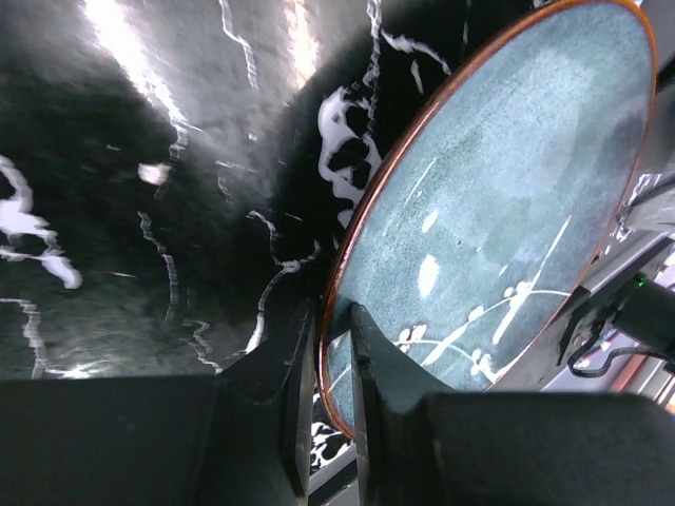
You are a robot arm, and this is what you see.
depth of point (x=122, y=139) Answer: Maybe 9.5 centimetres.
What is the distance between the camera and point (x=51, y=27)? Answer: It's roughly 7.9 centimetres from the lens.
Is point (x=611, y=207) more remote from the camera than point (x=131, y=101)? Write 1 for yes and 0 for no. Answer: 1
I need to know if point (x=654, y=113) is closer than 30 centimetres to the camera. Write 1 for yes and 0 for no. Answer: 1
